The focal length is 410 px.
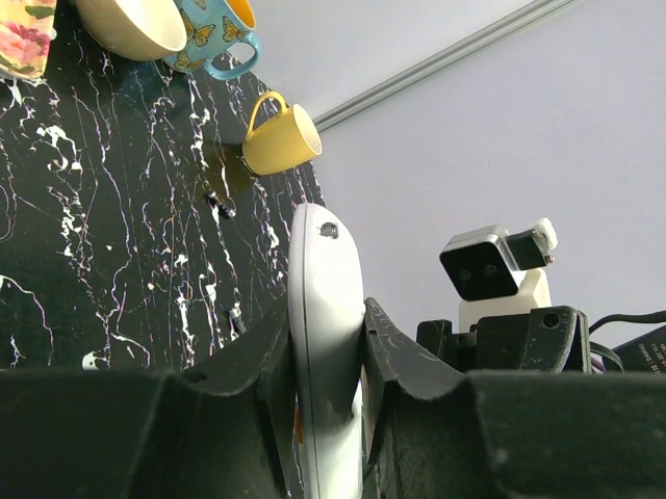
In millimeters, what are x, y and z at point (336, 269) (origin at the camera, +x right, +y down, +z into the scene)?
(1, 4, 102)

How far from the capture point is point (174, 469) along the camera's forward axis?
0.135 ft

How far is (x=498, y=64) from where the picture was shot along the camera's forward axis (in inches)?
32.62

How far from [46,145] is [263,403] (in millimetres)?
350

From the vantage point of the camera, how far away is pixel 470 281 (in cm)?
26.5

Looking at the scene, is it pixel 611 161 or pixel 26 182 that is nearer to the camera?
pixel 26 182

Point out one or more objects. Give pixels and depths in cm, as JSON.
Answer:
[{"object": "remote control", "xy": [325, 280], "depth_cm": 9.9}]

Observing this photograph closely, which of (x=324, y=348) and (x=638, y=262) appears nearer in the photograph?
(x=324, y=348)

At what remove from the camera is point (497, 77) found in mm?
826

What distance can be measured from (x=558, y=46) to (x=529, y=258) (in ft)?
2.457

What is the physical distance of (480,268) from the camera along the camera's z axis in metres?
0.256

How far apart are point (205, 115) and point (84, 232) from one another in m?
0.293

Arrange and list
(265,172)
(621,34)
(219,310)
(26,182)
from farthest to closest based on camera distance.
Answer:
(621,34) → (265,172) → (219,310) → (26,182)

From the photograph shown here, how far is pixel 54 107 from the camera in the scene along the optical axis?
34.0 centimetres

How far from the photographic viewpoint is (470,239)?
0.256m

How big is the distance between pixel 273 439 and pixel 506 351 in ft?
0.611

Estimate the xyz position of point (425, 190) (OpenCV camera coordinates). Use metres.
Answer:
(0.191, -0.132, 0.856)

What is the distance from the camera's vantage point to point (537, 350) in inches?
7.86
